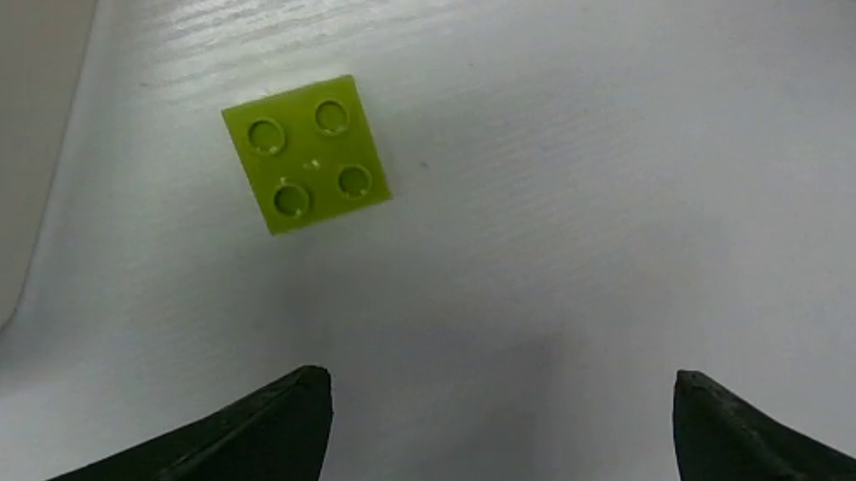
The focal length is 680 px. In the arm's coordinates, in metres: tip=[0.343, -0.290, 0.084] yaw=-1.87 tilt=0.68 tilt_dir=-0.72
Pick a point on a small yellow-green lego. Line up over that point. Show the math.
Small yellow-green lego: at (303, 145)
Going straight down, the gripper lands at: (442, 307)
Offset right in the picture ≈ -0.037 m
Offset up in the picture ≈ 0.050 m
Picture right, in the arm's axes = (cos(yaw), sin(yaw)) = (cos(-1.87), sin(-1.87)) = (-0.295, -0.956)
Picture up, in the arm's axes = (-sin(yaw), cos(yaw)) = (0.956, -0.295)
Move = offset right × picture right + offset up × picture up = -0.037 × (-0.295, -0.956) + 0.050 × (0.956, -0.295) = (0.059, 0.021) m
Target = tip + move = (0.343, -0.290) + (0.059, 0.021) = (0.402, -0.269) m
Length of the move = √(0.059² + 0.021²) = 0.063 m
Already lined up (within 0.02 m)? 0.063 ≥ 0.02, so no
